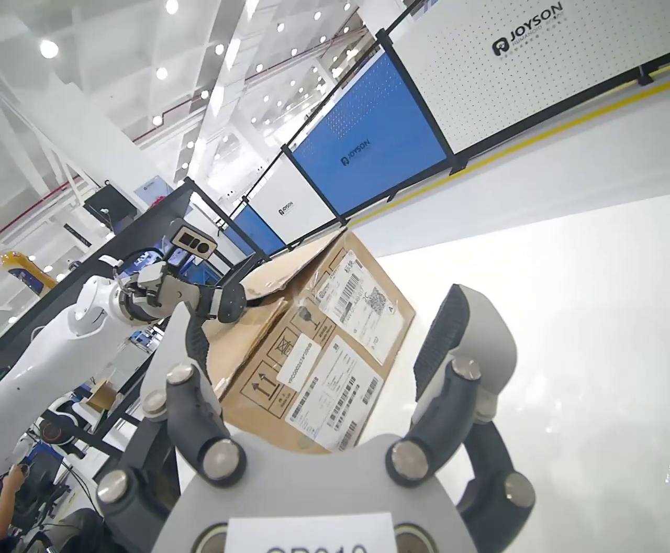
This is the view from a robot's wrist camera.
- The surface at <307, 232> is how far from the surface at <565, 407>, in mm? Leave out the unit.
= 3825
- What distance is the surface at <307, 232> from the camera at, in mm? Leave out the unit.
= 3900
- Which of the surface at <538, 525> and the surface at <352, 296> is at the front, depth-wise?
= surface at <538, 525>
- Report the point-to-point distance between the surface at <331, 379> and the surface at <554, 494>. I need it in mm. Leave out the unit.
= 189
